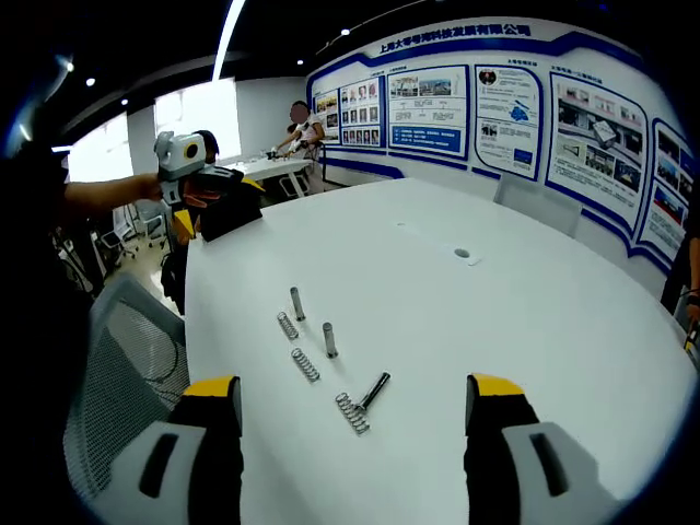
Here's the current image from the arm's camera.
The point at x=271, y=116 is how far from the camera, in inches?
Approx. 144.3 inches
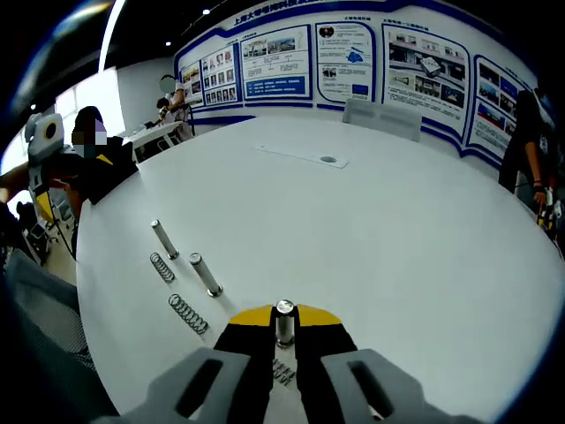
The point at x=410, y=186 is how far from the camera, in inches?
Approx. 13.5 inches
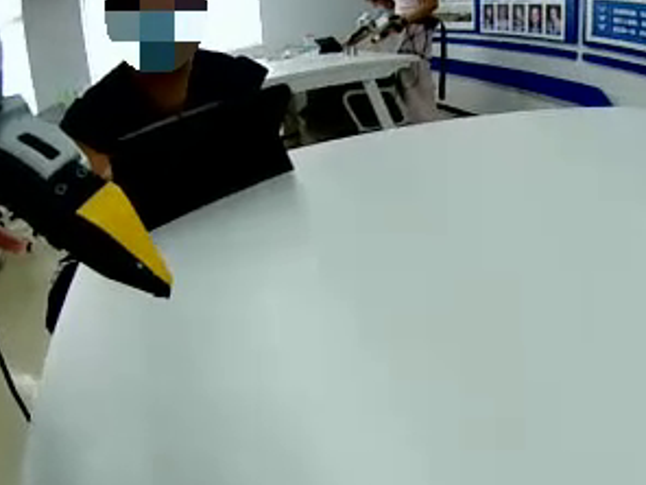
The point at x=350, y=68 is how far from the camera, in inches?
Approx. 80.1 inches
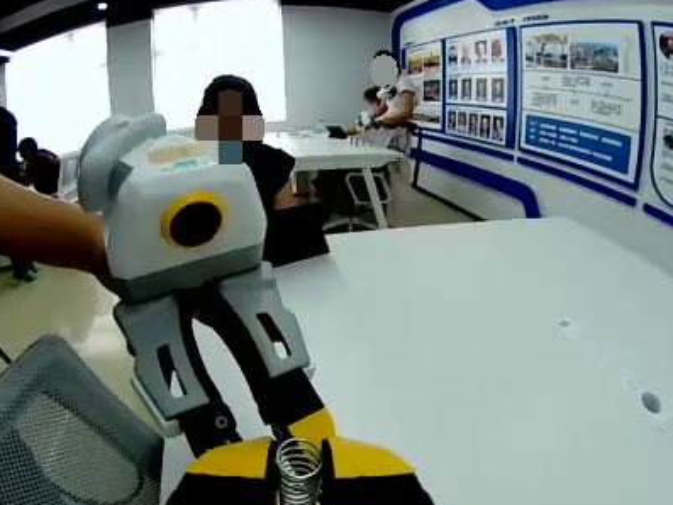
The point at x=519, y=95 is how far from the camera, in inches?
Approx. 96.7 inches
